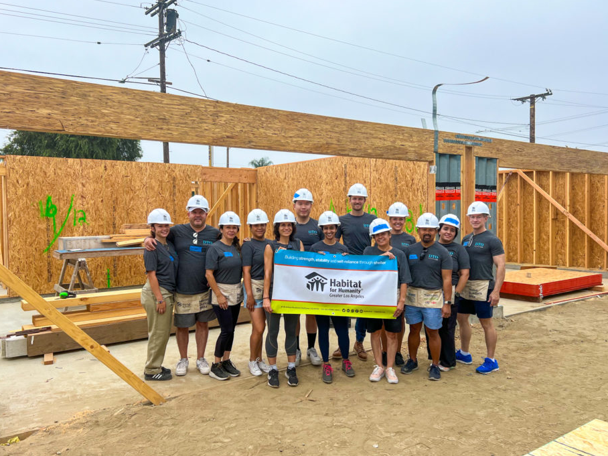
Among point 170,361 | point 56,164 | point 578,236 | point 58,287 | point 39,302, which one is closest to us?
point 39,302

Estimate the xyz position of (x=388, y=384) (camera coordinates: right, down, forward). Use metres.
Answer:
(0.88, 1.64, 4.81)

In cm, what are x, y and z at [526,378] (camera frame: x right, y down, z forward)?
(241, 164, 500)

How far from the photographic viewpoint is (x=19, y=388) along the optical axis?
15.3 ft

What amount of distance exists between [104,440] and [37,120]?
301cm

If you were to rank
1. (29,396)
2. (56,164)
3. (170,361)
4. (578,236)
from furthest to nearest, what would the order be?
(578,236) → (56,164) → (170,361) → (29,396)

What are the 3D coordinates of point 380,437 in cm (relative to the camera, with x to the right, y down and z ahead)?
(61, 167, 363)

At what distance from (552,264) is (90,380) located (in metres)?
13.7

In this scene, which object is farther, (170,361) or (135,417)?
(170,361)

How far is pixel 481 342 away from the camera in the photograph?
6480 mm

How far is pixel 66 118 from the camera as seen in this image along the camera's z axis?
14.7ft

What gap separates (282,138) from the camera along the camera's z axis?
5.87 m

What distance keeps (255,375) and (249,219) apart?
1.74 meters

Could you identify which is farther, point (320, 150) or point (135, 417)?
point (320, 150)

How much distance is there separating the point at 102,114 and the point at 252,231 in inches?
77.9

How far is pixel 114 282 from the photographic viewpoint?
10.7 meters

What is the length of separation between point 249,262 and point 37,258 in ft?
23.9

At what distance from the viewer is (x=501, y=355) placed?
5.85 m

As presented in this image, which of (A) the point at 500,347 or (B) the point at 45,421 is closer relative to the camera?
(B) the point at 45,421

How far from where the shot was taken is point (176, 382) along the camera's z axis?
15.7 ft

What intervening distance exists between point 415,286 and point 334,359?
146 centimetres

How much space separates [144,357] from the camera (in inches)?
226

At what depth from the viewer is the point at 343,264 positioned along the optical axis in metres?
4.85
